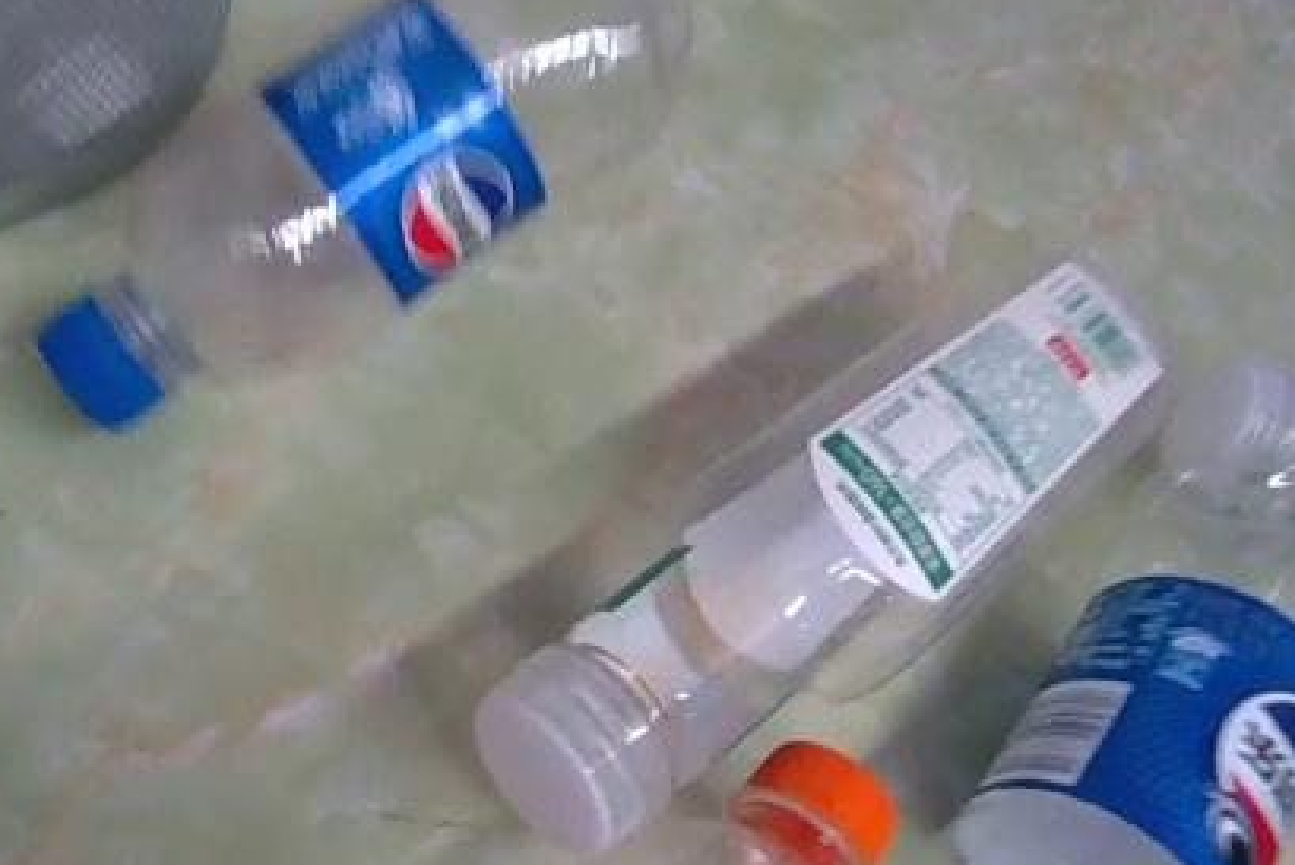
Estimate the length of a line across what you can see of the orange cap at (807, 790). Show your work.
Physical size ≈ 3.0 cm
Endpoints: (757, 769), (894, 828)
Size in pixels = √((894 - 757)² + (828 - 769)²) = 149 px
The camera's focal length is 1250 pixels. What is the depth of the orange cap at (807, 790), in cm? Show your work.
Distance = focal length × physical size / size in pixels = 1250 × 3.0 / 149 = 25.2 cm
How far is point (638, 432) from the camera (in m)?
0.34
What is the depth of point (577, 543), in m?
0.32
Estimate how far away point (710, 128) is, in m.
0.41
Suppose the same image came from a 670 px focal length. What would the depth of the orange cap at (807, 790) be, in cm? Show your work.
Distance = focal length × physical size / size in pixels = 670 × 3.0 / 149 = 13.5 cm
